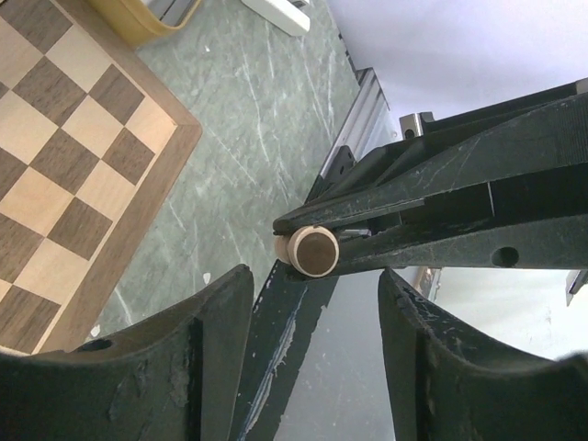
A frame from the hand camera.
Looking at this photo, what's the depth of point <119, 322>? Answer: 31.2 cm
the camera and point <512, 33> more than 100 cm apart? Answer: nope
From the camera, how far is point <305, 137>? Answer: 52.0 cm
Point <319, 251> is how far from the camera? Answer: 14.0 cm
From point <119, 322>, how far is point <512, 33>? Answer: 62.3 cm
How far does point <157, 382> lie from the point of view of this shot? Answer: 6.9 cm
